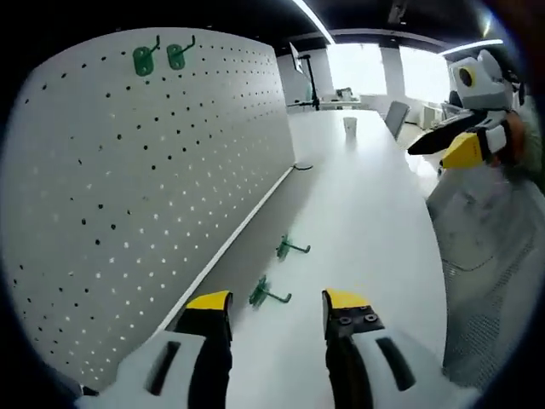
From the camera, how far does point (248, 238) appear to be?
31.2 cm

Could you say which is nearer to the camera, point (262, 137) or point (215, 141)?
point (215, 141)

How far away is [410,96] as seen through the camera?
10.893ft

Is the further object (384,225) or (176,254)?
(384,225)

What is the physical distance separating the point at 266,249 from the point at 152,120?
0.246m

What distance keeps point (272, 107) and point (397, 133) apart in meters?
0.673

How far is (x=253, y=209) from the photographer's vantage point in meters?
0.365

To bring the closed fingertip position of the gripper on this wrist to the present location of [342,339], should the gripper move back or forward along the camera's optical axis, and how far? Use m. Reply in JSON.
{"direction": "back", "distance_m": 0.067}

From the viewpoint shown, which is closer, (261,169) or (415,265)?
(415,265)

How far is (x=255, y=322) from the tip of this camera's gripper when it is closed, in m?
0.107

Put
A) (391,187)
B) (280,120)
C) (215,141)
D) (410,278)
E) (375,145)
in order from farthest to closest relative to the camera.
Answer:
(375,145) → (280,120) → (391,187) → (215,141) → (410,278)

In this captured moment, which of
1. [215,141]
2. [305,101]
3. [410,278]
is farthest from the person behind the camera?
[305,101]

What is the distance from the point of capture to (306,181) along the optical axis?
1.462 ft

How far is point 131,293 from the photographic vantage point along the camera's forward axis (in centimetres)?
14.3

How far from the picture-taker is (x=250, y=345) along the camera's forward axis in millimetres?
160

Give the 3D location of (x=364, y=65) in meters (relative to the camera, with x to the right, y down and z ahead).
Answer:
(2.500, -4.065, 3.439)

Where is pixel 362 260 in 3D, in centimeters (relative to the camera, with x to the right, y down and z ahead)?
(12.1, 7.3, 22.6)

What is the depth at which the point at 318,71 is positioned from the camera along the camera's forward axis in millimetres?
4125

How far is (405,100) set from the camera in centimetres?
346.8

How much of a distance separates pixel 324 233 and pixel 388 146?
53.2cm

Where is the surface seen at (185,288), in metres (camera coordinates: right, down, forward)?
(-0.132, 0.117, 0.221)

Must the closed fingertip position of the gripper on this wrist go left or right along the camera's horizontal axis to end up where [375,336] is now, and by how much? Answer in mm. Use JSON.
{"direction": "right", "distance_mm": 44}

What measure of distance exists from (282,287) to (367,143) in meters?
0.636

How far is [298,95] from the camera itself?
438.0 centimetres

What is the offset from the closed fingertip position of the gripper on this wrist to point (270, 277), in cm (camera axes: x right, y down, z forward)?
(-0.5, 4.4, 11.3)

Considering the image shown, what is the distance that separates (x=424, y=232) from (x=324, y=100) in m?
4.025

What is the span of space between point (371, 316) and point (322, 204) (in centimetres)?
29.3
